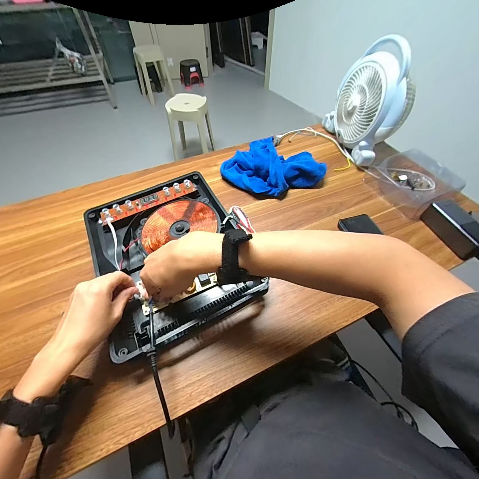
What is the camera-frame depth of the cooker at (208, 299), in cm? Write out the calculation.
Opposite edges: (108, 340), (268, 281)
Actual size parallel to the image plane ~ 34.3 cm
Size in the image = sqrt((268 - 108)**2 + (340 - 281)**2) = 171 px
Focal length ~ 230 px
Distance from the camera = focal length * actual size / size in the image = 230 * 34.3 / 171 = 46.1 cm
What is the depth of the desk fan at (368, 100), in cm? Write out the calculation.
Opposite edges: (410, 48), (337, 140)
Actual size parallel to the image plane ~ 32.7 cm
Size in the image = sqrt((410 - 337)**2 + (140 - 48)**2) = 117 px
Distance from the camera = focal length * actual size / size in the image = 230 * 32.7 / 117 = 64.3 cm
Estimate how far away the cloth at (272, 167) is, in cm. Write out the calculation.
Opposite edges: (236, 152), (318, 186)
Actual size parallel to the image plane ~ 24.4 cm
Size in the image = sqrt((318 - 236)**2 + (186 - 152)**2) = 89 px
Distance from the camera = focal length * actual size / size in the image = 230 * 24.4 / 89 = 63.1 cm
